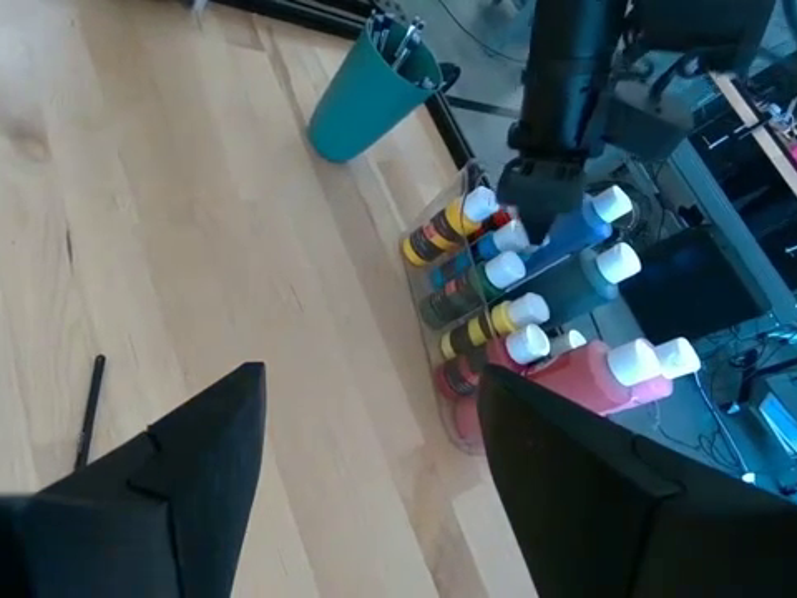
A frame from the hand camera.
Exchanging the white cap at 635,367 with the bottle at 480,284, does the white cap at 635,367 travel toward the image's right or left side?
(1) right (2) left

2

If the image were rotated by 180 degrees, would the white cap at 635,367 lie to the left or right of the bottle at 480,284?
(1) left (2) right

1

